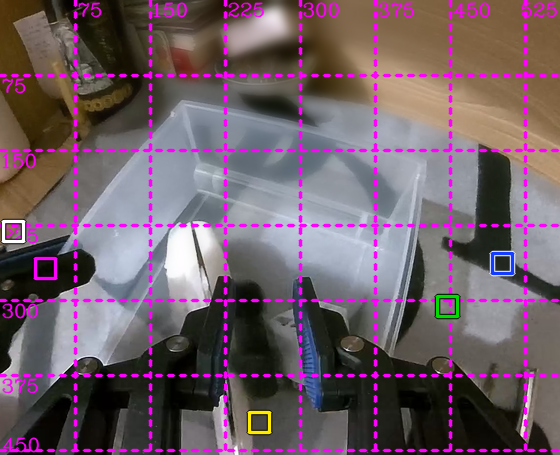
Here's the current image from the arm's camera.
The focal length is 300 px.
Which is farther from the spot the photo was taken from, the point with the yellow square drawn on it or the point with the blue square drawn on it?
The point with the blue square drawn on it
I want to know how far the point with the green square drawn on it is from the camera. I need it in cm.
18.3 cm
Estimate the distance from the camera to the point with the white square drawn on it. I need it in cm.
22.4 cm
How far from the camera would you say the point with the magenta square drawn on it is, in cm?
10.4 cm
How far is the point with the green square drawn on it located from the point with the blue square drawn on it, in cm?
7.1 cm
